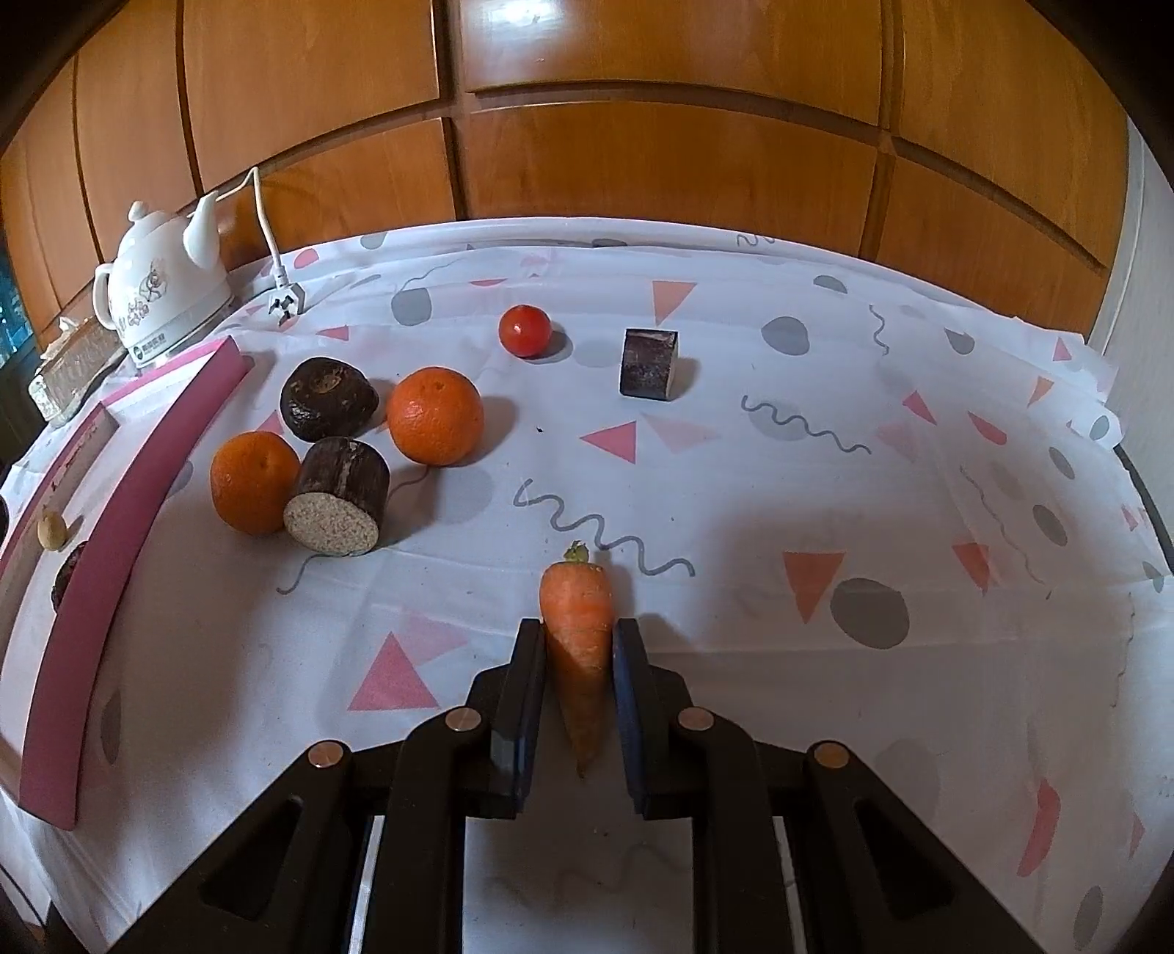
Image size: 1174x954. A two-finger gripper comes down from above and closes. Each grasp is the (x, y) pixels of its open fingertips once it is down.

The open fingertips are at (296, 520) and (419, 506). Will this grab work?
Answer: Yes

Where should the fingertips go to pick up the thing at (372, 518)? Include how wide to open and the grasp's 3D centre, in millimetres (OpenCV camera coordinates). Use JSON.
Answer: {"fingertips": [[318, 585], [403, 460]], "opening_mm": 62, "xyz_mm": [-76, 2, 150]}

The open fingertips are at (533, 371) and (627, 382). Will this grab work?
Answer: No

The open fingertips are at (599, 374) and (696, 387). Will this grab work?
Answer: Yes

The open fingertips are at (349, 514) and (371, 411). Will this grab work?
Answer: No

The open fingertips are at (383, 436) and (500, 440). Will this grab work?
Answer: Yes

